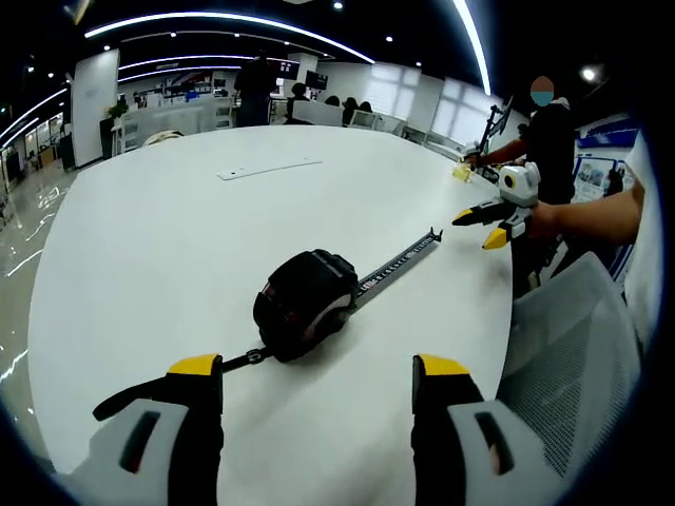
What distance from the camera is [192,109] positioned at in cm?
80.0

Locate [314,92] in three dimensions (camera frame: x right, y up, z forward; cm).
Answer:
(-28.2, 339.4, 364.5)

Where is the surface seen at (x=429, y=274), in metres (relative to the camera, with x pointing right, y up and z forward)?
(0.149, -0.026, 0.304)

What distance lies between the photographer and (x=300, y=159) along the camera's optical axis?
58.0 centimetres

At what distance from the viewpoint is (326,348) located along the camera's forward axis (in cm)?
19.2

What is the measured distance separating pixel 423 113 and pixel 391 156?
17.779ft

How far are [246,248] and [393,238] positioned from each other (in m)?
0.231

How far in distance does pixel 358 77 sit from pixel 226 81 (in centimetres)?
377.2

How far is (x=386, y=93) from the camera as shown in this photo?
481.0cm

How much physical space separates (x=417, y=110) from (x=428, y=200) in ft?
19.347

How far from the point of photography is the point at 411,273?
0.973 feet

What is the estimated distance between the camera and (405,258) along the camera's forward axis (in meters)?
0.302

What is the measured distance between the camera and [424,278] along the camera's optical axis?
0.294m

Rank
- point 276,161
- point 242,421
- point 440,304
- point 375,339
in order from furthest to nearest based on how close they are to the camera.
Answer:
1. point 276,161
2. point 440,304
3. point 375,339
4. point 242,421

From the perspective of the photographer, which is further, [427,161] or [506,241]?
[427,161]

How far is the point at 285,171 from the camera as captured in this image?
1.629 feet

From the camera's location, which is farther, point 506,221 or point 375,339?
point 506,221

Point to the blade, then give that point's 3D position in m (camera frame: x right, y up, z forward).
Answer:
(396, 265), at (0.090, -0.010, 0.289)
